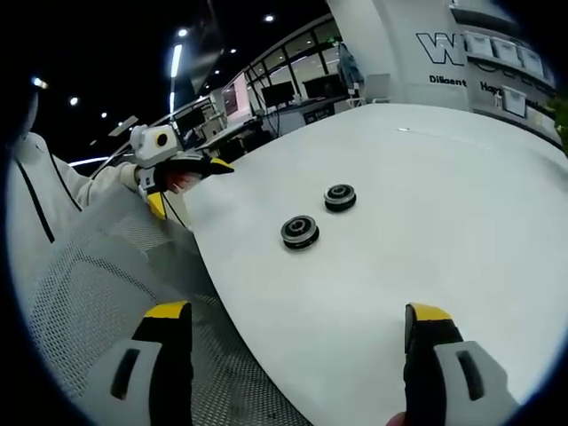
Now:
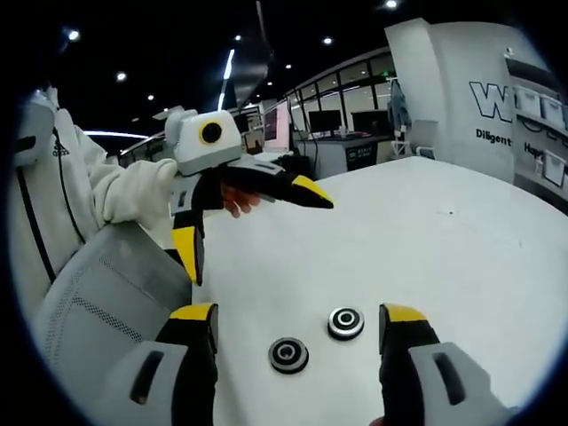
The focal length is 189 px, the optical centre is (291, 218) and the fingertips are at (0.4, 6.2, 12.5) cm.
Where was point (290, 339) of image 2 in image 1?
[298, 217]
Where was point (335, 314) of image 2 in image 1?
[328, 190]
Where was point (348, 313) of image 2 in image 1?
[340, 188]
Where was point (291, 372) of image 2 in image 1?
[304, 244]
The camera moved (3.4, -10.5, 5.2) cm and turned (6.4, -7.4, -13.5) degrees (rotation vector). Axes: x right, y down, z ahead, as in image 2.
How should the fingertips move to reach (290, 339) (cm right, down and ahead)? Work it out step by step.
Match in image 1: (298, 217)
Lens distortion: too large to triangulate
Estimated depth: about 17.8 cm
Right of the camera: about -0.1 cm
Down from the camera: about 13.4 cm
From the fingertips = (right, down, depth) - fingertips = (-0.1, 13.4, 17.8) - (0.4, 6.2, 12.5) = (-0.5, 7.2, 5.3) cm
Is that point where the fingertips would close? no
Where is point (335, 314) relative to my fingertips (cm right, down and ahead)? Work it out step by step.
Match in image 1: (328, 190)
Lens distortion: too large to triangulate
Estimated depth: about 19.8 cm
Right of the camera: about 5.1 cm
Down from the camera: about 11.3 cm
From the fingertips = (right, down, depth) - fingertips = (5.1, 11.3, 19.8) - (0.4, 6.2, 12.5) = (4.7, 5.1, 7.3) cm
Is that point where the fingertips would close? no
